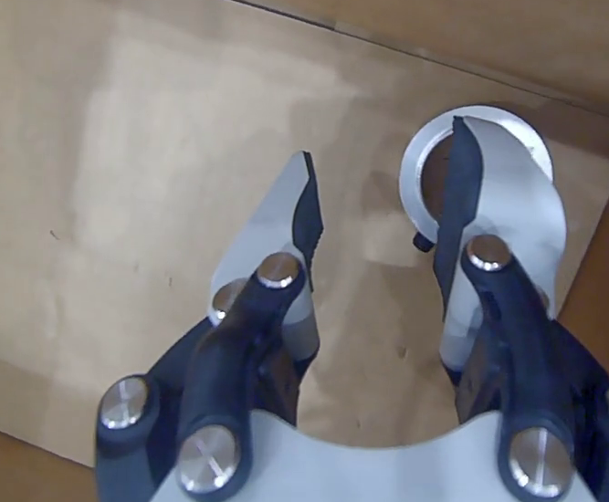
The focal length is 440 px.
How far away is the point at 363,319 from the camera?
17.2 cm

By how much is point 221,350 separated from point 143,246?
11.4 cm

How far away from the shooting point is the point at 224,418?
71 millimetres

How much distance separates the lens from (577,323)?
0.457ft

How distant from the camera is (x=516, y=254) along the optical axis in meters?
0.08

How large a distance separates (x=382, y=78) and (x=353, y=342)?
0.10 m

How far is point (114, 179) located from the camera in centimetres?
17.6

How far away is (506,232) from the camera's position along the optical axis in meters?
0.08

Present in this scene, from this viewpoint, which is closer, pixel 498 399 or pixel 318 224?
pixel 498 399

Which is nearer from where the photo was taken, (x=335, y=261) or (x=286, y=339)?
(x=286, y=339)

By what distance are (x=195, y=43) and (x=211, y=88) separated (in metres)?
0.02

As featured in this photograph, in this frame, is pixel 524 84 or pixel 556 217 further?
pixel 524 84

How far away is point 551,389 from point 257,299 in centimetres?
5.5

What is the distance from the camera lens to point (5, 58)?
0.554ft

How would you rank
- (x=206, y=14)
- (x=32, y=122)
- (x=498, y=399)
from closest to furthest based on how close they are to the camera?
(x=498, y=399) → (x=206, y=14) → (x=32, y=122)

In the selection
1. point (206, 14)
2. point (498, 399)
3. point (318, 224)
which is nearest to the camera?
point (498, 399)

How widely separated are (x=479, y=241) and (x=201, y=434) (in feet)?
0.18

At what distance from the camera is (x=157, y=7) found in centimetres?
14.8

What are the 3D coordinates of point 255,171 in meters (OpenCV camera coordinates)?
(-0.019, -0.029, 0.161)

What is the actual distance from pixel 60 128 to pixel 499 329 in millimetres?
171

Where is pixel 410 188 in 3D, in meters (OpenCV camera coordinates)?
(0.032, -0.019, 0.137)

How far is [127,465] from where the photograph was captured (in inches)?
3.01

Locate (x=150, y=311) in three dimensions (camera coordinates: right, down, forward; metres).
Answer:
(-0.061, 0.023, 0.194)
